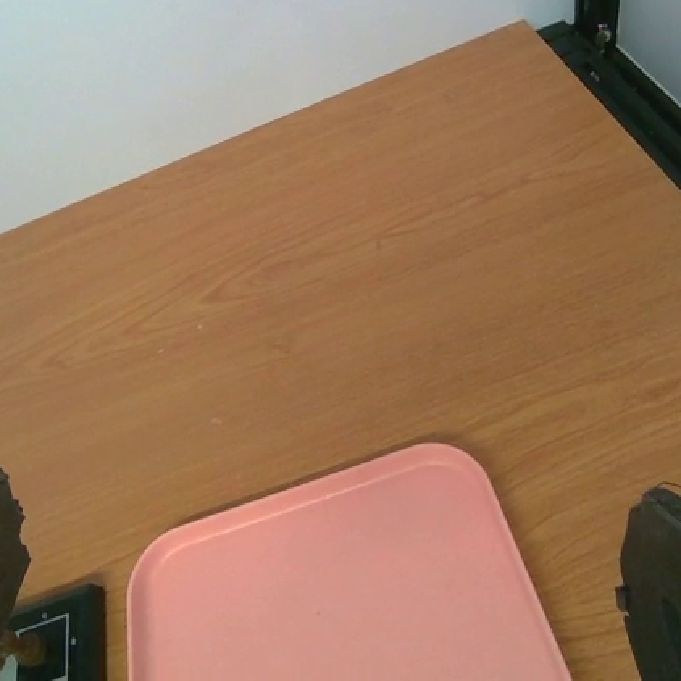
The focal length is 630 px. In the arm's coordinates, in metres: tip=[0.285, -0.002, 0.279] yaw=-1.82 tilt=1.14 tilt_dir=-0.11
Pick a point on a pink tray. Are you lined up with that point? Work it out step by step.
Pink tray: at (378, 568)
Spot straight below the gripper: below the picture
Error right in the picture ≈ -0.055 m
Error up in the picture ≈ 0.063 m
Picture right, in the arm's axes = (cos(yaw), sin(yaw)) = (cos(-1.82), sin(-1.82)) = (-0.247, -0.969)
Picture up, in the arm's axes = (-sin(yaw), cos(yaw)) = (0.969, -0.247)
Move = error right × picture right + error up × picture up = -0.055 × (-0.247, -0.969) + 0.063 × (0.969, -0.247) = (0.075, 0.038) m
Goal = tip + move = (0.285, -0.002) + (0.075, 0.038) = (0.360, 0.036) m
Distance to move = √(0.075² + 0.038²) = 0.084 m
Lined up (within 0.02 m)? 0.084 ≥ 0.02, so no
